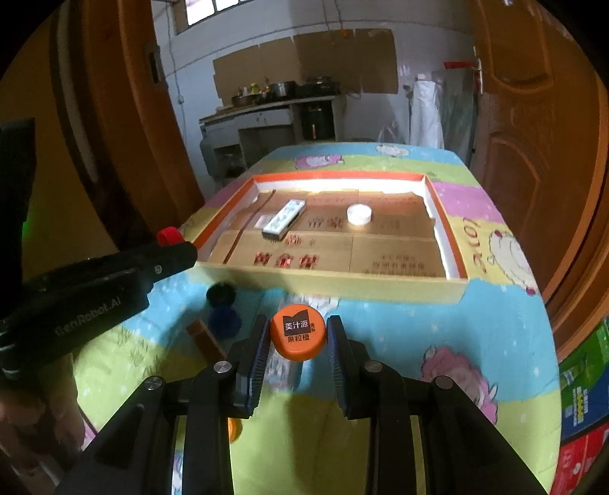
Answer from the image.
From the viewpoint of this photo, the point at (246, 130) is 177 centimetres away.
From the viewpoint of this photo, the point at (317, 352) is 11 centimetres away.
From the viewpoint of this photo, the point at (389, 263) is 23 centimetres away.
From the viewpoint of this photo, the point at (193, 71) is 179 centimetres away.
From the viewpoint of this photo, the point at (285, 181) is 39 centimetres away.
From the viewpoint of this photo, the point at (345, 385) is 7 centimetres away.
